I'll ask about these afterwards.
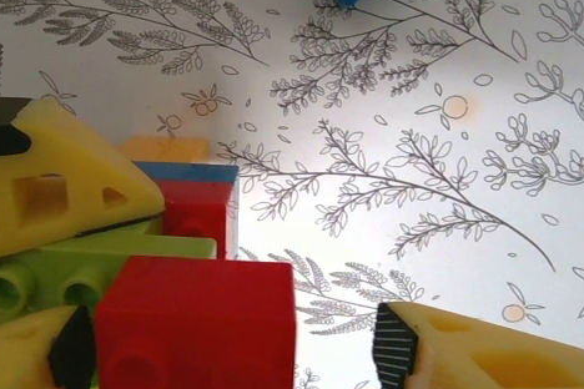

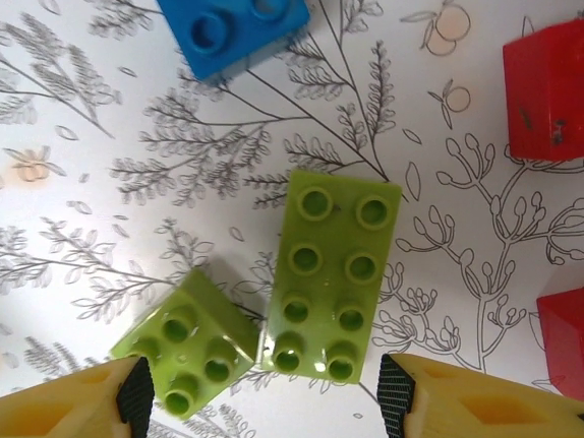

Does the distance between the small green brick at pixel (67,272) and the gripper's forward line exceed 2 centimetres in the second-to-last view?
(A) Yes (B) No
(A) Yes

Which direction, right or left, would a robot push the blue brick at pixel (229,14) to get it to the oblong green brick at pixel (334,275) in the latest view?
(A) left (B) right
(B) right

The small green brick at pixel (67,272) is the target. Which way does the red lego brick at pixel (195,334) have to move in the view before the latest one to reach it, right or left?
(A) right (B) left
(B) left

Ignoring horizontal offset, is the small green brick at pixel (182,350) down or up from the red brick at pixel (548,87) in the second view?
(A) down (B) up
(A) down

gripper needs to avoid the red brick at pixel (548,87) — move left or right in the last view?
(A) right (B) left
(B) left

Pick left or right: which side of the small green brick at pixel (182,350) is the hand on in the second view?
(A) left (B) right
(B) right

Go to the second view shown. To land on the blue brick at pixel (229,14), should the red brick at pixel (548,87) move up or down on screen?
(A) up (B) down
(A) up

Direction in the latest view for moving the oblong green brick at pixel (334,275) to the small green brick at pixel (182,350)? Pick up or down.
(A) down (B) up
(A) down

